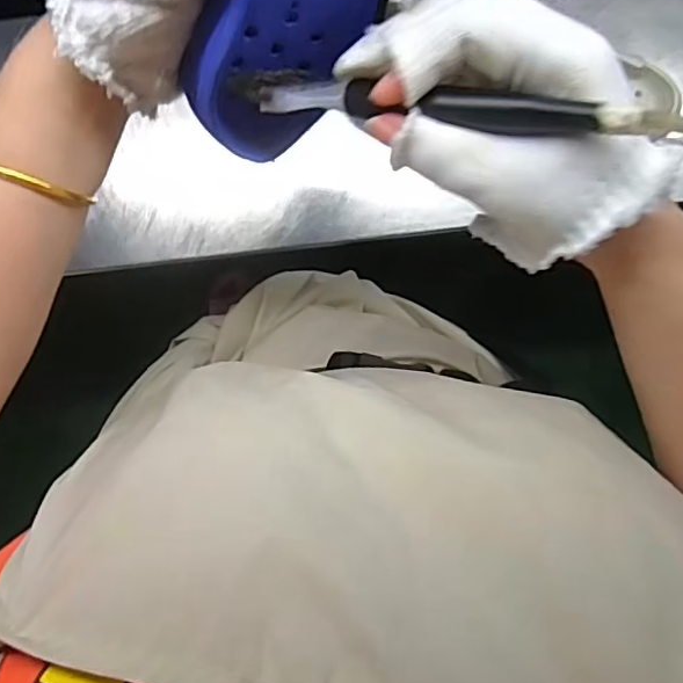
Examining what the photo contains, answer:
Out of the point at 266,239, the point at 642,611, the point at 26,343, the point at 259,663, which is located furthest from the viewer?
the point at 266,239

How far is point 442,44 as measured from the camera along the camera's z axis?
0.754ft

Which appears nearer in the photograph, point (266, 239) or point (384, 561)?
point (384, 561)

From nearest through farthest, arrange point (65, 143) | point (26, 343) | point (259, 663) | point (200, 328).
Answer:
point (259, 663), point (65, 143), point (26, 343), point (200, 328)

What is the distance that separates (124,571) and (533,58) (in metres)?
0.21

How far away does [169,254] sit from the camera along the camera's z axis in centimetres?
61.3

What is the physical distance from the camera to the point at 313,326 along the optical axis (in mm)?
417

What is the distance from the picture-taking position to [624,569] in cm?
21.3

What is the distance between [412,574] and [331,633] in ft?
0.10

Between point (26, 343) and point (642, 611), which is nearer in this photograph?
point (642, 611)

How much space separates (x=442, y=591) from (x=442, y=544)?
0.02m

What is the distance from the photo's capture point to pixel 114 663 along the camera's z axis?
18.0 cm

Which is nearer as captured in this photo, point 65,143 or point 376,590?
point 376,590

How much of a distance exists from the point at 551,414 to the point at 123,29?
0.747ft

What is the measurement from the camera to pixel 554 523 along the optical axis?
0.736 ft

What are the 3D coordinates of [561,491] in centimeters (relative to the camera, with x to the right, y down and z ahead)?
(7.7, 5.2, 23.6)

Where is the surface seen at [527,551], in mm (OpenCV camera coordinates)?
(59, 66, 215)

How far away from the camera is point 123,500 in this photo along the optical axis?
0.22 meters

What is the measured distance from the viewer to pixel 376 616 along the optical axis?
19.0 centimetres

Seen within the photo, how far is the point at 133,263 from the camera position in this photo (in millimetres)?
615

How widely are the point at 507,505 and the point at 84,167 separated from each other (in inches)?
8.79

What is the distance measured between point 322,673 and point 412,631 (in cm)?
2.7

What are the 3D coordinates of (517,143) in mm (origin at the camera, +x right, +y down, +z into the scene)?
(64, -72, 238)
